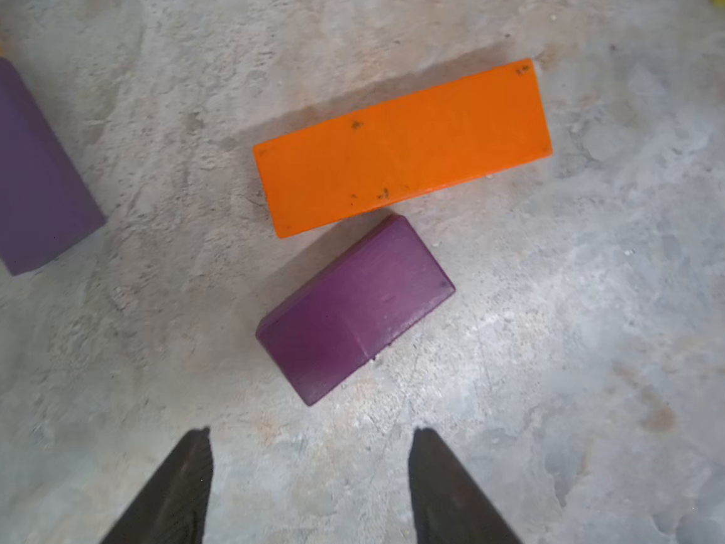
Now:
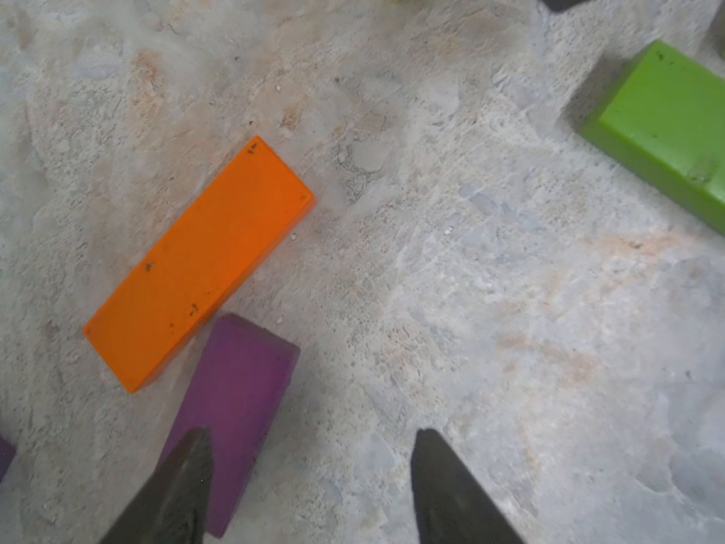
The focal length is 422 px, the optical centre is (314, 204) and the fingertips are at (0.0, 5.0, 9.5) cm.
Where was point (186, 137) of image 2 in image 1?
[433, 7]
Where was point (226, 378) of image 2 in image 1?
[383, 274]
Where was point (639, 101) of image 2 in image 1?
out of view
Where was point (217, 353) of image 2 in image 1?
[382, 248]
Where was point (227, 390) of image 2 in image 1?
[379, 285]
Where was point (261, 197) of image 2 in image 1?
[503, 125]
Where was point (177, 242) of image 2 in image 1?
[396, 117]
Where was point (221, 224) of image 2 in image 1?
[451, 126]
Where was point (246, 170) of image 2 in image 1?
[503, 89]
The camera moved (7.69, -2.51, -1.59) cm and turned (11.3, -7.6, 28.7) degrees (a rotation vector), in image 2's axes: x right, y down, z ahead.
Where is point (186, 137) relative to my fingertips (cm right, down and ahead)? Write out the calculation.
Match in image 1: (433, 7)
Lens distortion: small
With the camera's turn undone = (433, 7) rotated by (-11.3, 7.6, -28.7) degrees = (395, 50)
Shift in x = 395 - 186 = 209 px
Pixels from centre = 395 - 314 = 81 px
Depth = (focal length · move right - pixels from centre · move ahead) / shift = (422 · 7.69 - 81 · (-1.59)) / 209 = (3245.18 - (-128.79)) / 209 = 3373.97 / 209 = 16.1 cm
Right of the camera ≈ -4.9 cm
Down from the camera ≈ -2.4 cm
Offset = (right, down, depth) - fingertips = (-4.9, -2.4, 16.1) - (0.0, 5.0, 9.5) = (-4.9, -7.4, 6.6) cm
Between the fingers? no
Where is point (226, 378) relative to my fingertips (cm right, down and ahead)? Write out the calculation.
Match in image 1: (383, 274)
Lens distortion: small
With the camera's turn undone = (383, 274) rotated by (-11.3, 7.6, -28.7) degrees = (494, 303)
Shift in x = 494 - 226 = 268 px
Pixels from centre = 494 - 314 = 180 px
Depth = (focal length · move right - pixels from centre · move ahead) / shift = (422 · 7.69 - 180 · (-1.59)) / 268 = (3245.18 - (-286.2)) / 268 = 3531.38 / 268 = 13.2 cm
Right of the camera ≈ -2.7 cm
Down from the camera ≈ 5.1 cm
Offset = (right, down, depth) - fingertips = (-2.7, 5.1, 13.2) - (0.0, 5.0, 9.5) = (-2.7, 0.1, 3.7) cm
Between the fingers? no
